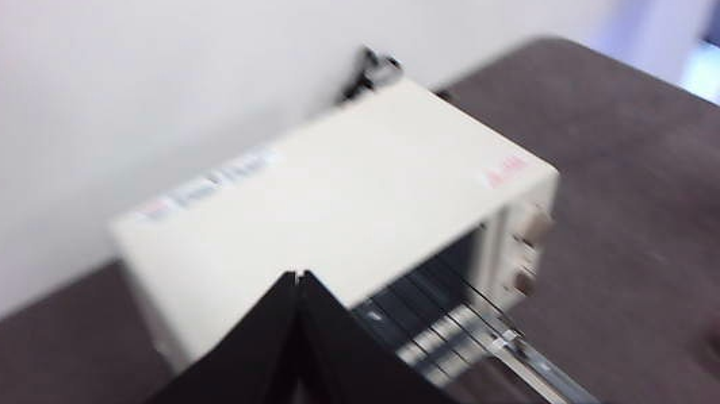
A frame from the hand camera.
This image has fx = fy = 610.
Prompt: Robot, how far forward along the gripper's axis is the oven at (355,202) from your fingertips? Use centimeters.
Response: ~38.9cm

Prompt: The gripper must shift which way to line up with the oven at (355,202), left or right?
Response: right

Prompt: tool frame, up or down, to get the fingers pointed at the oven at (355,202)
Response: down

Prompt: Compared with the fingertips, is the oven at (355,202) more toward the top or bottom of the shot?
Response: top

